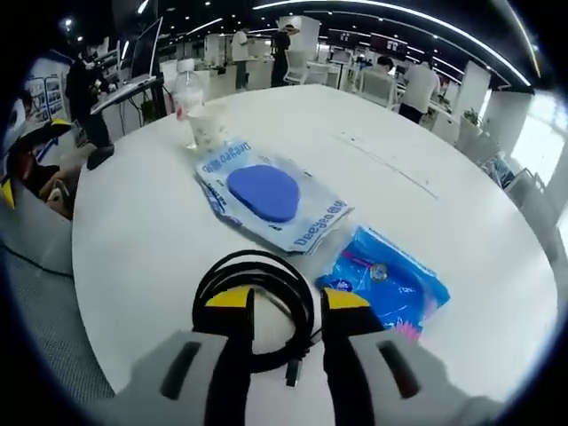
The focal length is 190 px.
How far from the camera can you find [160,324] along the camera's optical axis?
12.5 cm

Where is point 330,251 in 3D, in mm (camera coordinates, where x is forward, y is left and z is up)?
(203, -48, -47)

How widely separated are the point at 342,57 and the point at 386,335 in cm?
395.7

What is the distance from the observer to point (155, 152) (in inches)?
12.57

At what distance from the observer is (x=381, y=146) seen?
40.3 cm

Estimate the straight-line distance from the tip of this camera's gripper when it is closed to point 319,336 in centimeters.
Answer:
5.8

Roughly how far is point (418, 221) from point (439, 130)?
2.87 metres

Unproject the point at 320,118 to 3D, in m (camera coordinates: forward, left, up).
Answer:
(0.478, -0.093, 0.256)

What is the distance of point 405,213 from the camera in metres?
0.25

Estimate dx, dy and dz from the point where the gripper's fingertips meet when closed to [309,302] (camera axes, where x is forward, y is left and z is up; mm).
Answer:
(19, -7, -24)

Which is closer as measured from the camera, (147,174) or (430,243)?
(430,243)

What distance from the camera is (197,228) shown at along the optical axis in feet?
0.68

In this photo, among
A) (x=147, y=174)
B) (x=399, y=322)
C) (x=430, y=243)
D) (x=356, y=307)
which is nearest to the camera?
(x=356, y=307)

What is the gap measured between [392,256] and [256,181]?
19.0 centimetres

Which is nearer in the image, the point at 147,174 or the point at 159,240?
the point at 159,240

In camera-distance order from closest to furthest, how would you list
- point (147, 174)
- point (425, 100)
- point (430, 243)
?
1. point (430, 243)
2. point (147, 174)
3. point (425, 100)

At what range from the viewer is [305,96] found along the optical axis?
654mm

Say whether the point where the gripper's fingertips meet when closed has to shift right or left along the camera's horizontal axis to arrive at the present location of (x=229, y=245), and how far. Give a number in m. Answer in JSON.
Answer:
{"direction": "left", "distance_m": 0.075}

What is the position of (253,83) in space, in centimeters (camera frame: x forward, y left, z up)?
(410.7, 90.6, 333.1)

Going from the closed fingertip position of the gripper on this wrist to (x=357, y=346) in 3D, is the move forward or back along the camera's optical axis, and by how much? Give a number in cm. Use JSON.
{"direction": "back", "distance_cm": 7.4}

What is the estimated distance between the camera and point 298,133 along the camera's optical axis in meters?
0.40

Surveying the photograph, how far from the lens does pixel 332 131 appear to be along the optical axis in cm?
42.1

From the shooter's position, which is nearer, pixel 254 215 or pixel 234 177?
pixel 254 215

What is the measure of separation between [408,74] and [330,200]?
2669 mm

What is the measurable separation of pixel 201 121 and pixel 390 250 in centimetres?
29.8

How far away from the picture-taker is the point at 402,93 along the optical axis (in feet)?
5.84

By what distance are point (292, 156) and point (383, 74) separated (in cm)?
230.7
